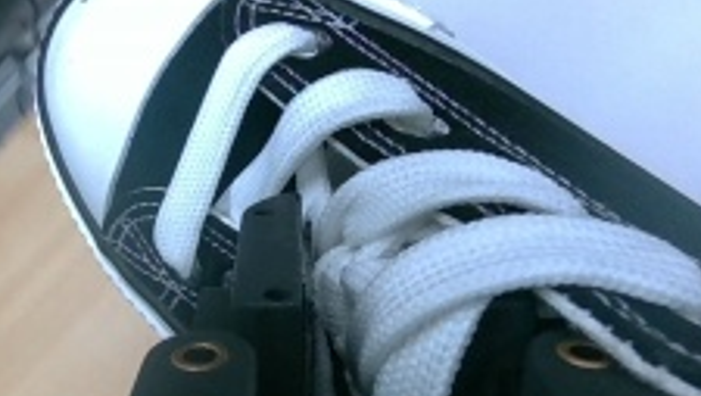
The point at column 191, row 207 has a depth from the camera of 13 centimetres.
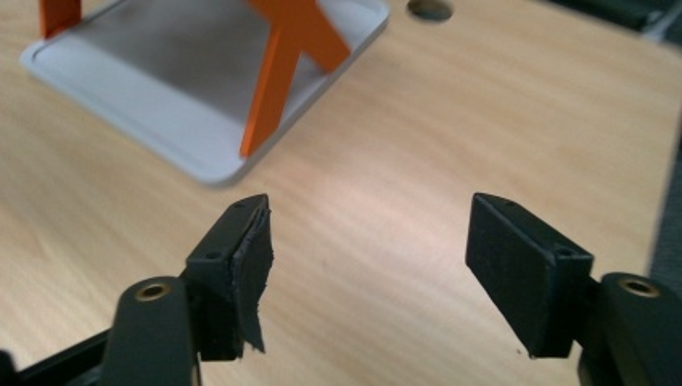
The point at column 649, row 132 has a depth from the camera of 30 centimetres.
